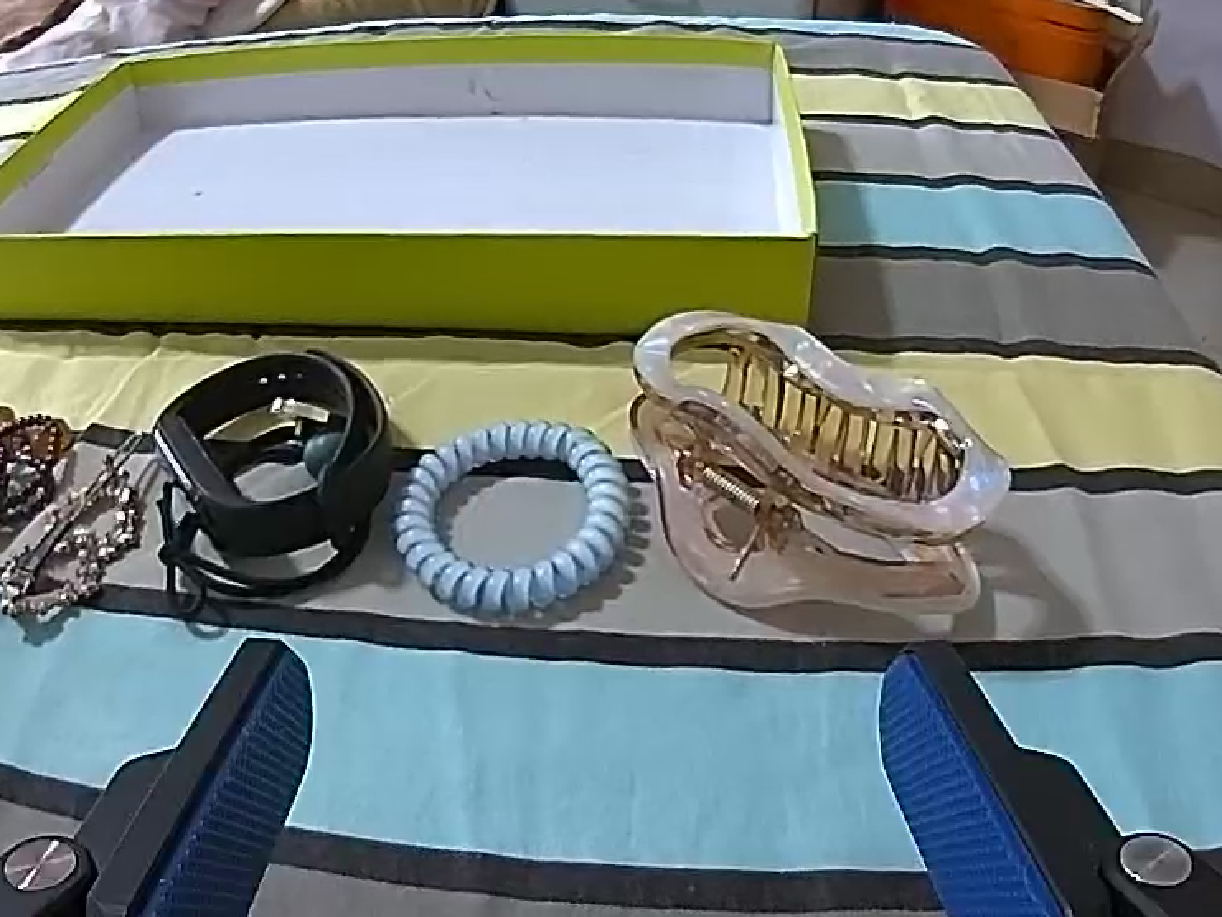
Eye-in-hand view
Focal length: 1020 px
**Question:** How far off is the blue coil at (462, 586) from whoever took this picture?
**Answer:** Around 20.7 centimeters.

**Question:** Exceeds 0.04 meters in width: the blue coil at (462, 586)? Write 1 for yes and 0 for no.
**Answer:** 1

